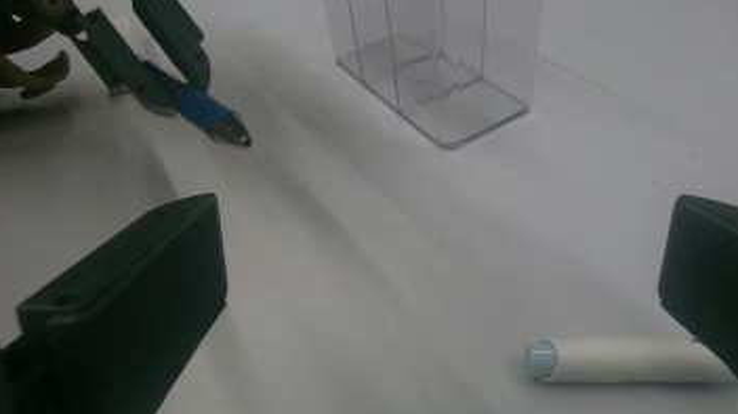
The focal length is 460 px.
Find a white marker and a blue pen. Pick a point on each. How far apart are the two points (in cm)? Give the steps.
White marker: pixel (623, 362), depth: about 13.3 cm
Blue pen: pixel (202, 112), depth: about 15.1 cm
Offset across the image: about 15.1 cm
Depth offset = 15.1 - 13.3 = 1.8 cm
Total distance = sqrt(offset across the image^2 + depth offset^2) = sqrt(15.1^2 + 1.8^2) = 15.2 cm
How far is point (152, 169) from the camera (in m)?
0.24
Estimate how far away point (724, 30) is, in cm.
28.8
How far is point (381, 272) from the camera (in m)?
0.18
